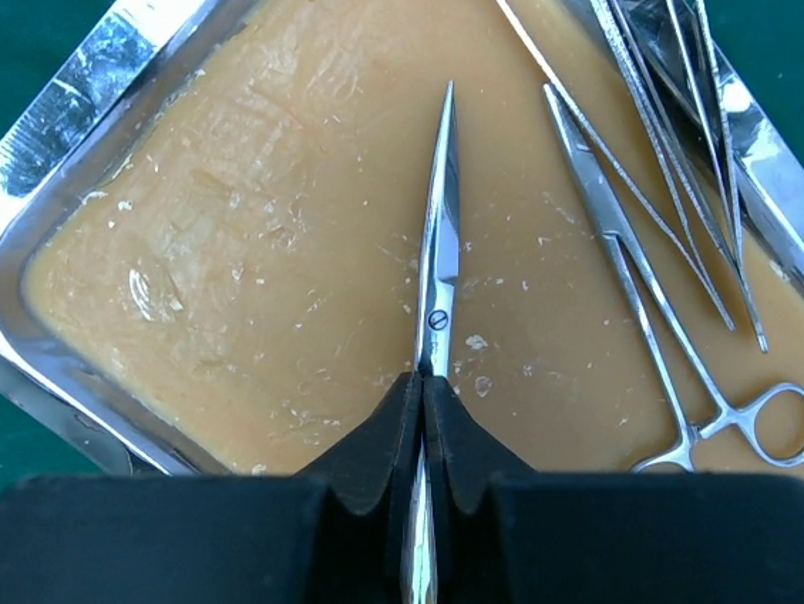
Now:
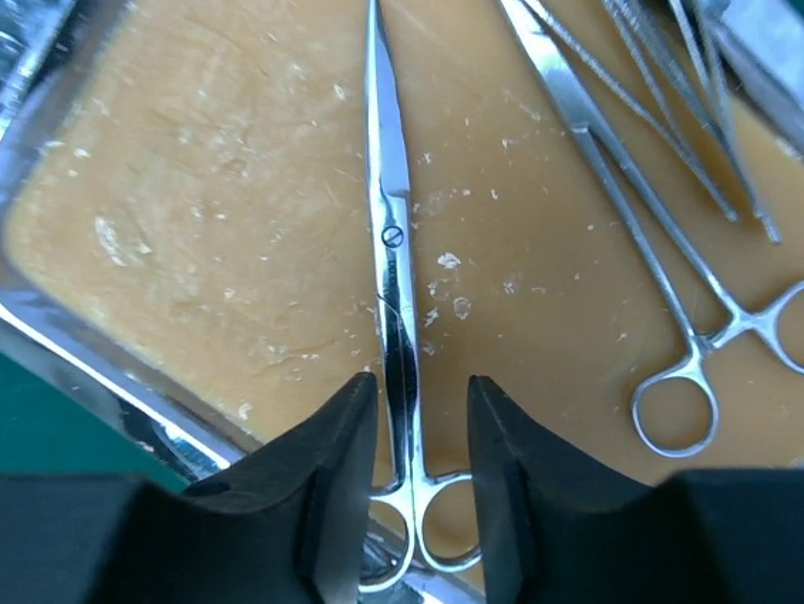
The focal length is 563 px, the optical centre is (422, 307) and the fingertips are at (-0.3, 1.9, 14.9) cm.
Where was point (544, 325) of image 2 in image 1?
[555, 407]
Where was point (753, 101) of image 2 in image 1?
[756, 228]
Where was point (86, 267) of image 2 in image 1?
[110, 318]
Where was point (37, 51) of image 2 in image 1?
[99, 107]
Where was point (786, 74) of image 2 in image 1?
[786, 210]
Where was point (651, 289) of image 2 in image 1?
[652, 381]
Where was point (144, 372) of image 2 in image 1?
[159, 428]
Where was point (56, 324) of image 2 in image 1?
[70, 373]
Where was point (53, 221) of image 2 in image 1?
[82, 269]
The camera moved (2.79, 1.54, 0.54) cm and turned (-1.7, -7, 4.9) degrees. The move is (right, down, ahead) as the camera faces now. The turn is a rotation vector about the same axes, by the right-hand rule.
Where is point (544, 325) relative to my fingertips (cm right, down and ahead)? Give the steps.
Match in image 1: (555, 407)
Lens distortion: small
Corrected for the turn = (555, 407) rotated by (1.7, 7, -4.9) degrees = (637, 378)
Disparity in x = 637 − 544 = 93 px
Pixels from centre = 637 − 422 = 215 px
Depth = (focal length × move right − pixels from centre × move ahead) / disparity = (563 × 2.79 − 215 × 0.54) / 93 = (1570.77 − 116.1) / 93 = 1454.67 / 93 = 15.6 cm
Right of the camera = (x − centre x) × depth / focal length = (544 − 422) × 15.6 / 563 = 3.4 cm
Down from the camera = (y − centre y) × depth / focal length = (325 − 307) × 15.6 / 563 = 0.5 cm
Offset = (right, down, depth) − fingertips = (3.4, 0.5, 15.6) − (-0.3, 1.9, 14.9) = (3.7, -1.4, 0.7) cm
Between the fingers? maybe
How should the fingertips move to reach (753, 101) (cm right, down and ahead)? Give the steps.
Match in image 1: (756, 228)
Lens distortion: small
Corrected for the turn = (756, 228) rotated by (1.7, 7, -4.9) degrees = (849, 169)
Disparity in x = 849 − 753 = 96 px
Pixels from centre = 849 − 422 = 427 px
Depth = (focal length × move right − pixels from centre × move ahead) / disparity = (563 × 2.79 − 427 × 0.54) / 96 = (1570.77 − 230.58) / 96 = 1340.19 / 96 = 14.0 cm
Right of the camera ≈ 8.4 cm
Down from the camera ≈ -5.2 cm
Offset = (right, down, depth) − fingertips = (8.4, -5.2, 14.0) − (-0.3, 1.9, 14.9) = (8.7, -7.1, -0.9) cm
Between the fingers? no
